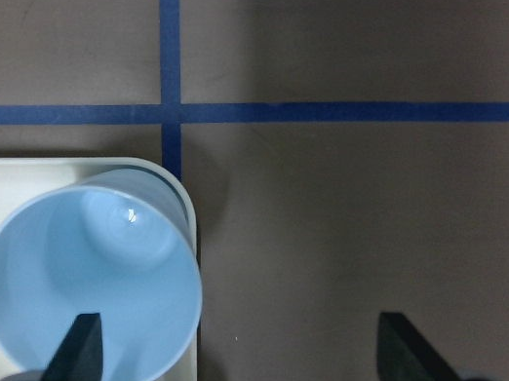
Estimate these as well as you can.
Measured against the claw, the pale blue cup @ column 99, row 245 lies left.
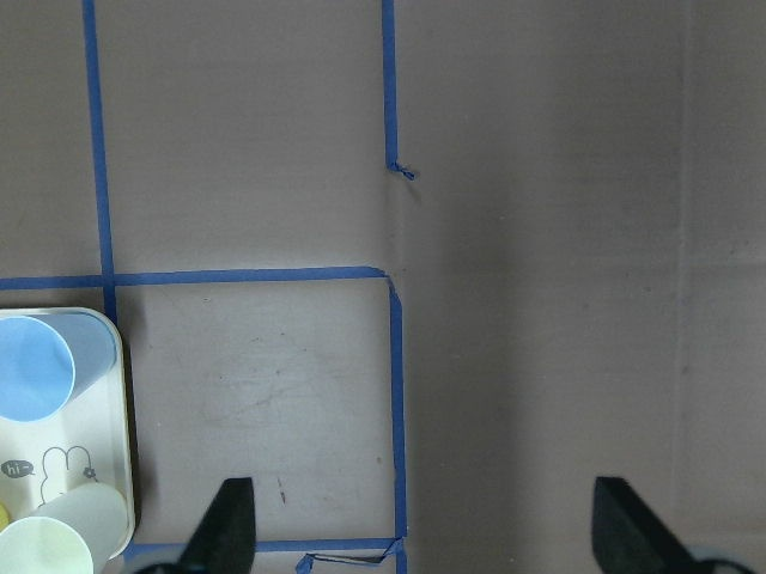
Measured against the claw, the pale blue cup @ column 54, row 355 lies left.
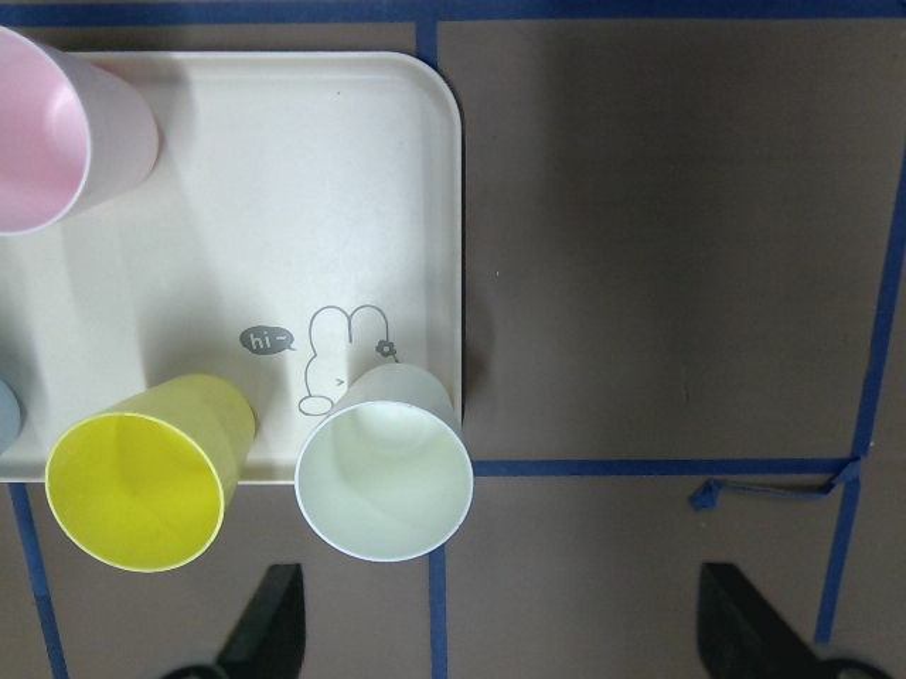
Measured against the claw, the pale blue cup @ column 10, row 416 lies left.
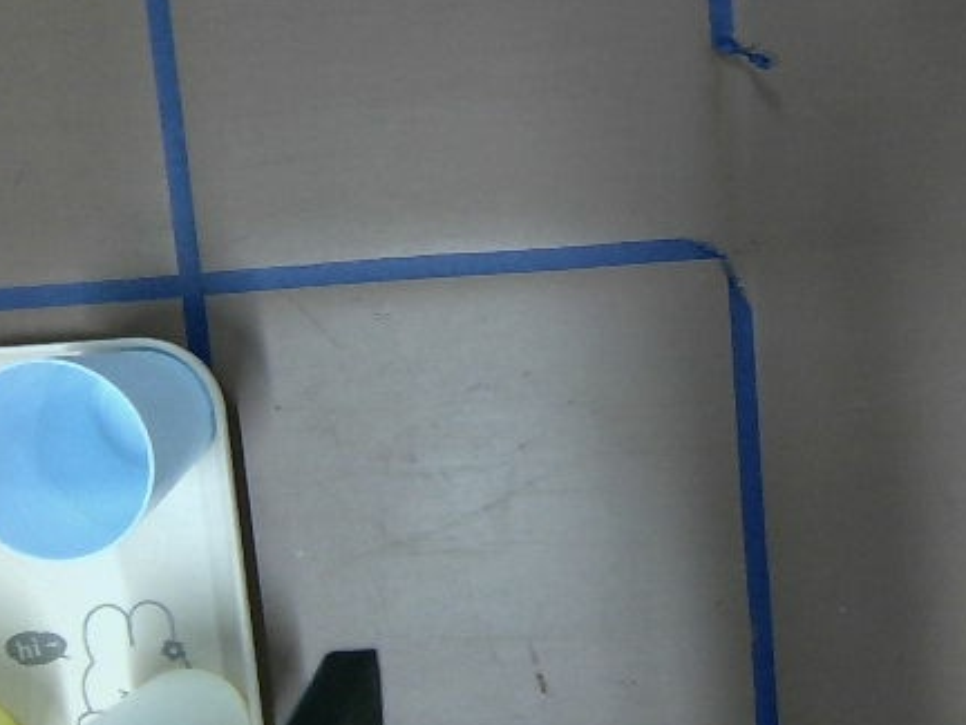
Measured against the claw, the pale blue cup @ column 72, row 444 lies left.
